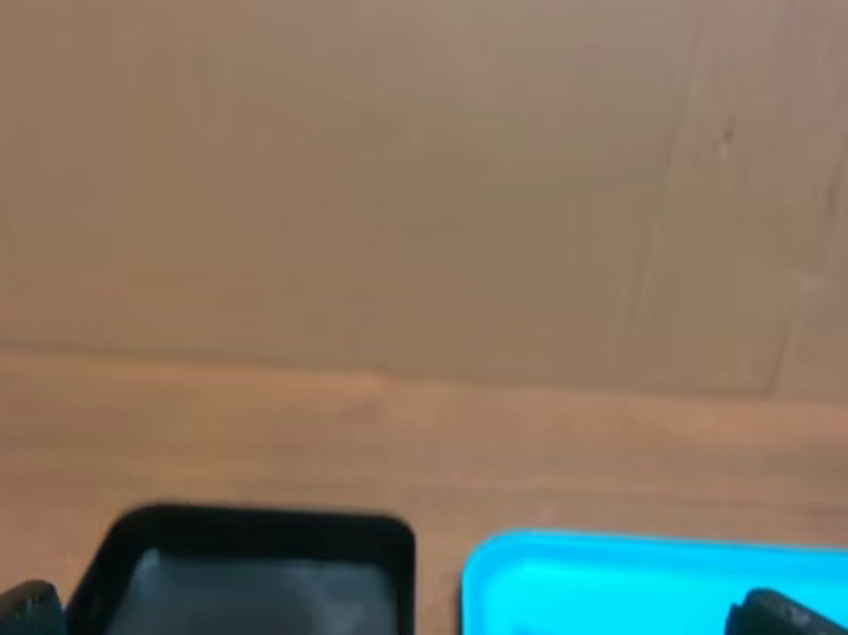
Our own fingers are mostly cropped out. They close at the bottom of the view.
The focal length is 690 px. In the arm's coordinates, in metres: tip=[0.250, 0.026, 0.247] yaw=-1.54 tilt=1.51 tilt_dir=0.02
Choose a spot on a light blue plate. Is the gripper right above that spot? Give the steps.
Light blue plate: at (595, 610)
Going straight down, the gripper lands: below the picture
Gap right in the picture: about 0.135 m
Gap up in the picture: about 0.231 m
Picture right, in the arm's axes = (cos(yaw), sin(yaw)) = (cos(-1.54), sin(-1.54)) = (0.031, -1.000)
Picture up, in the arm's axes = (-sin(yaw), cos(yaw)) = (1.000, 0.031)
Move = gap right * picture right + gap up * picture up = 0.135 * (0.031, -1.000) + 0.231 * (1.000, 0.031) = (0.235, -0.128) m
New position = tip + move = (0.250, 0.026) + (0.235, -0.128) = (0.485, -0.102) m
Distance to move = sqrt(0.235^2 + (-0.128)^2) = 0.268 m
Lined up (within 0.02 m)? 0.268 >= 0.02, so no
